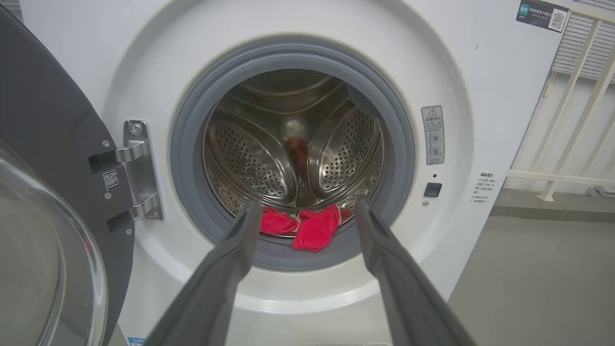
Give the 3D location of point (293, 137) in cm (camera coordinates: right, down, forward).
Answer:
(-3.9, -9.5, 64.5)

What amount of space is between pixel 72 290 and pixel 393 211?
358mm

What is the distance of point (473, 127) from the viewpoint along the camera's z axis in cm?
28.4

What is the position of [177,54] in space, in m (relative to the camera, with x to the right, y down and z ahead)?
(-0.139, -0.127, 0.246)

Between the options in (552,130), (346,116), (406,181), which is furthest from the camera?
(552,130)

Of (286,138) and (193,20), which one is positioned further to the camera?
(286,138)

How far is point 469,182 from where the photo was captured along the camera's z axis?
0.315m

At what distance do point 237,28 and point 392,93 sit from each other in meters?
0.185

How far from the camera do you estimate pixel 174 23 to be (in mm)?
231

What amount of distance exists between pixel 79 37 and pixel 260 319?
0.442 metres

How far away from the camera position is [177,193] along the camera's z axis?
0.312 meters

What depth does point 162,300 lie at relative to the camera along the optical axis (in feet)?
1.191

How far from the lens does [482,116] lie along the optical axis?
0.279 m

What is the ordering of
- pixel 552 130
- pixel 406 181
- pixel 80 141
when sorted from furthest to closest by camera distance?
pixel 552 130, pixel 406 181, pixel 80 141

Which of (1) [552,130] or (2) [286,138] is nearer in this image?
(2) [286,138]

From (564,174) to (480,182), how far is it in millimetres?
1564

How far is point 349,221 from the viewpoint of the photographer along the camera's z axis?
0.412 meters

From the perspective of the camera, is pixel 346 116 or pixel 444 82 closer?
pixel 444 82

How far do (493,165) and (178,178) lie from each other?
1.355ft

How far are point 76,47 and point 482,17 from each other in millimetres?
422

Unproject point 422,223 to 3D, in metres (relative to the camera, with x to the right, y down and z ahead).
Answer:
(0.174, 0.077, 0.358)

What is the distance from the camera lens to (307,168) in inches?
26.05

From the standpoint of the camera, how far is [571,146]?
4.005 feet
